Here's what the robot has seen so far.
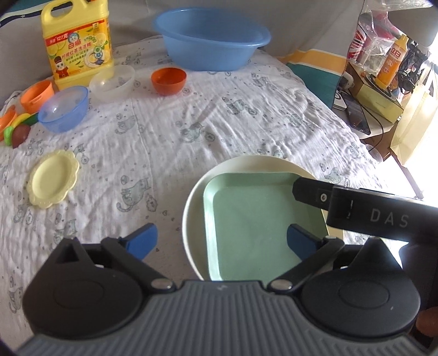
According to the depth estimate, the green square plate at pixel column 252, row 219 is 0.225m from the camera.
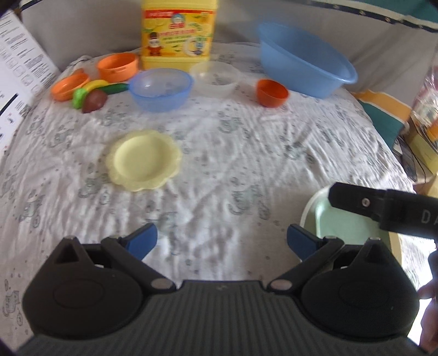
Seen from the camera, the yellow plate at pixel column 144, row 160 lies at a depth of 0.247m.
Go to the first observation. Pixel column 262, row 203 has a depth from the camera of 0.235m.
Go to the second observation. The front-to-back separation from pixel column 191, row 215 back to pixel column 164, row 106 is 0.066m.
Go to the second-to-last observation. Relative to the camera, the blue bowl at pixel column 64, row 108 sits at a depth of 0.277m.
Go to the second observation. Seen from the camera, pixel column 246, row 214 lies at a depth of 0.227m.
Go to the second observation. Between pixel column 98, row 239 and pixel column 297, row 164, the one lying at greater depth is pixel column 297, row 164.
